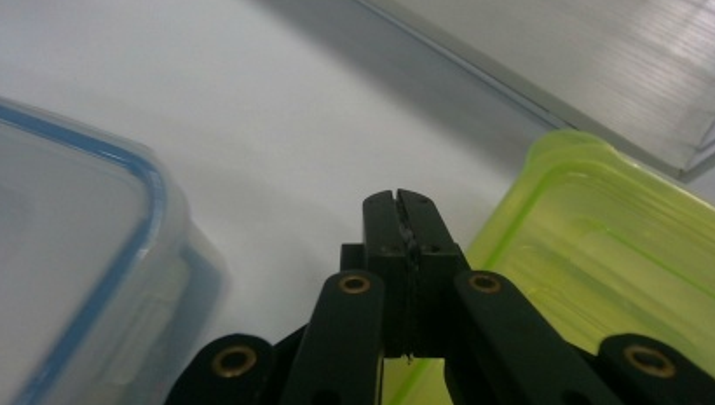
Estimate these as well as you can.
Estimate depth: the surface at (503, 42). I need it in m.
0.194m

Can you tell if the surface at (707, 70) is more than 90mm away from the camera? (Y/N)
Y

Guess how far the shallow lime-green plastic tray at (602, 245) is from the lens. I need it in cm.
15.6cm

